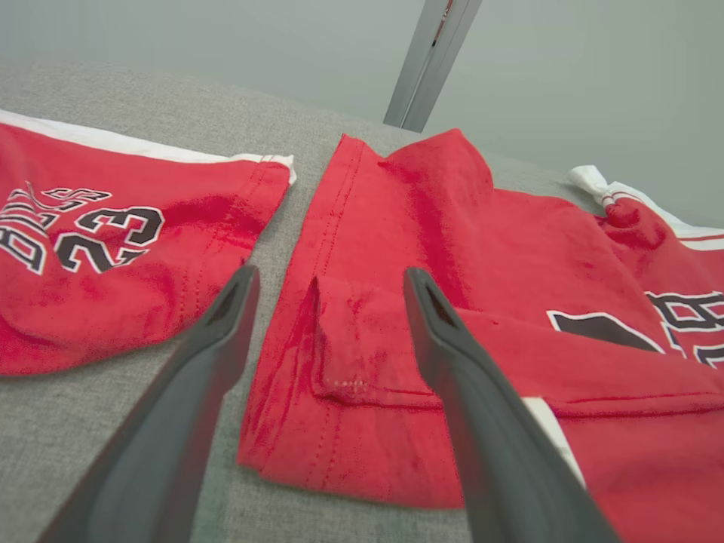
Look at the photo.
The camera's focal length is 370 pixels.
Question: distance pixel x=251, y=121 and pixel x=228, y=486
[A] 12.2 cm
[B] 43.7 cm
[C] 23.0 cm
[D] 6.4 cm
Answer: C

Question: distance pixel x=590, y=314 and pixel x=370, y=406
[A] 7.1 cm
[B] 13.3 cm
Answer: B

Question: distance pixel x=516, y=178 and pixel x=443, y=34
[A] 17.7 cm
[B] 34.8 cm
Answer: B

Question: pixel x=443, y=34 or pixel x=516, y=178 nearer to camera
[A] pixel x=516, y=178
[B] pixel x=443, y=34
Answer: A

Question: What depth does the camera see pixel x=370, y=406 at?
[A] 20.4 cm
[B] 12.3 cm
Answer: B

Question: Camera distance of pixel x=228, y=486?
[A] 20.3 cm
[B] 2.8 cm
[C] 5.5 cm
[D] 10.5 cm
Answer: D

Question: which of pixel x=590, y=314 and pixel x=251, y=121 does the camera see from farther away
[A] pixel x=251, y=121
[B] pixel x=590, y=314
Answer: A

